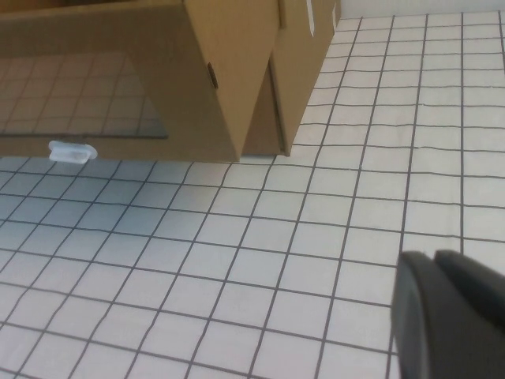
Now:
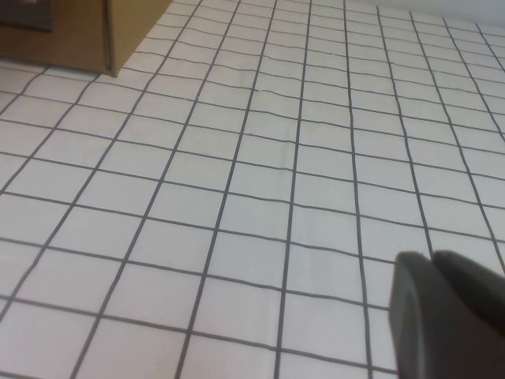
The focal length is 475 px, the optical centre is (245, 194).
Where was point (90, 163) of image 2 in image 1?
[282, 248]
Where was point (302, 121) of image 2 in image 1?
[465, 177]
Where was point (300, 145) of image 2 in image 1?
[465, 207]
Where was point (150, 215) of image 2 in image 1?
[336, 295]
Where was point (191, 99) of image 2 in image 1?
[355, 169]
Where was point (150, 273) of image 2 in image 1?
[345, 351]
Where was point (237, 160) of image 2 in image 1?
[405, 231]
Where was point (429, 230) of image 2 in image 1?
out of view
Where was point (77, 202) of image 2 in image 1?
[279, 286]
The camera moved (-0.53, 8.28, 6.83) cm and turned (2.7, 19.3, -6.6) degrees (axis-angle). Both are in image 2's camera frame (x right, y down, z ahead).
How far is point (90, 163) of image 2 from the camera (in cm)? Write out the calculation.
Same point in image 1: (282, 248)
Lens distortion: small
Corrected for the turn = (282, 248) rotated by (-2.7, -19.3, 6.6) degrees = (111, 268)
Disparity in y = 268 - 163 = 105 px
Pixels from centre = 268 - 194 = 74 px
Depth = (focal length * move down - pixels from centre * move ahead) / disparity = (475 * 8.28 - 74 * 6.83) / 105 = (3933 - 505.42) / 105 = 3427.58 / 105 = 32.6 cm
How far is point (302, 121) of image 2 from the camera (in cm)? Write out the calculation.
Same point in image 1: (465, 177)
Lens distortion: small
Corrected for the turn = (465, 177) rotated by (-2.7, -19.3, 6.6) degrees = (291, 214)
Disparity in y = 214 - 121 = 93 px
Pixels from centre = 214 - 194 = 20 px
Depth = (focal length * move down - pixels from centre * move ahead) / disparity = (475 * 8.28 - 20 * 6.83) / 93 = (3933 - 136.6) / 93 = 3796.4 / 93 = 40.8 cm
